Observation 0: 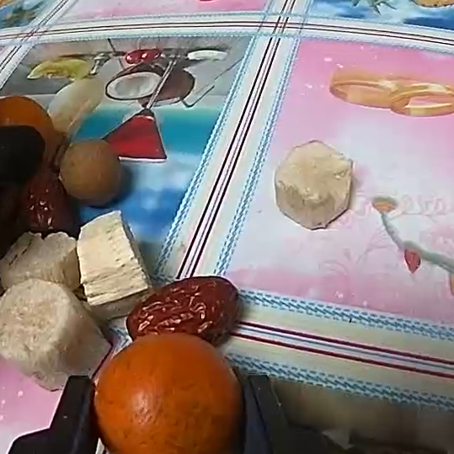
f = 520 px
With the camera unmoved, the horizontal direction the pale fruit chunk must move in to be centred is left.
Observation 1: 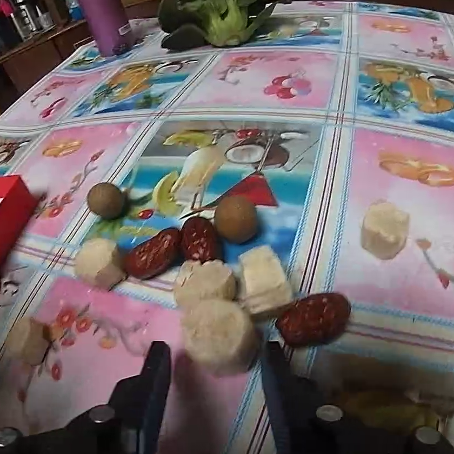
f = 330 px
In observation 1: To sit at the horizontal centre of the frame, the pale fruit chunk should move left.
